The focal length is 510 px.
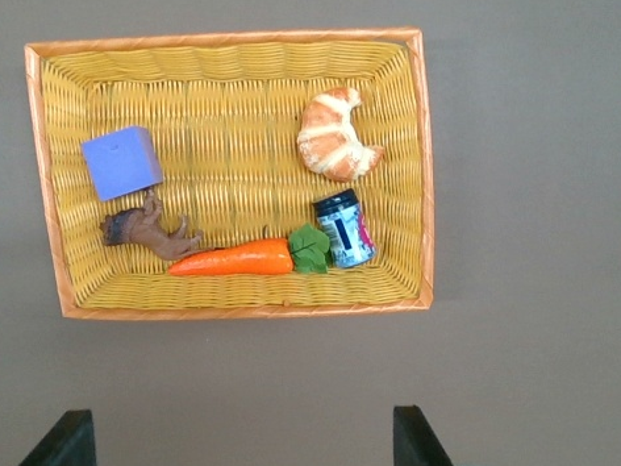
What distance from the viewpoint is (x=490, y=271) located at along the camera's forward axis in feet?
1.96

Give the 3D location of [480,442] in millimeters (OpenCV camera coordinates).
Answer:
(205, 254, 627)

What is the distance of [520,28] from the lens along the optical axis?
1.851 feet

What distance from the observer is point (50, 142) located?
487 mm

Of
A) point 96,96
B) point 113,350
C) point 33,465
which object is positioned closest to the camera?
point 33,465

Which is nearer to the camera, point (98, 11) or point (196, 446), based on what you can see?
point (98, 11)

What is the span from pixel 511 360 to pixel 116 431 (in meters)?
0.48

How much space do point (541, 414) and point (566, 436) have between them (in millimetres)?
43

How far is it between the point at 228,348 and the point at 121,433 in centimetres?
16.9

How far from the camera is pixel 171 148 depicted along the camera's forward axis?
552 mm

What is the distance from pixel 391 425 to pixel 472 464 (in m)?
0.11

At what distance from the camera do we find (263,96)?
55.4 cm

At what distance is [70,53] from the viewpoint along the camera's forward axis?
479 millimetres

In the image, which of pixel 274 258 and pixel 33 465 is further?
pixel 274 258

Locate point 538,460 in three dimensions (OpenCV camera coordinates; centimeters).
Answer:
(27.7, 27.6, 63.4)

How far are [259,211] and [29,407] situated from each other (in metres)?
0.36

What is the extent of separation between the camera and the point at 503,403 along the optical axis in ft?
2.04

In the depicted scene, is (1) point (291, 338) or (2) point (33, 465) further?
(1) point (291, 338)

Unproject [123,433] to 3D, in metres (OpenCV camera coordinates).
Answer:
(-0.226, 0.242, 0.599)

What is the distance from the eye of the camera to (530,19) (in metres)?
0.56

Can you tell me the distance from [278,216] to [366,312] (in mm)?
143

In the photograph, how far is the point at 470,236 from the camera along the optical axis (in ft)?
1.94

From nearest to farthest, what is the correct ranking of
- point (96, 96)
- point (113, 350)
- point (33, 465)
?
point (33, 465)
point (96, 96)
point (113, 350)
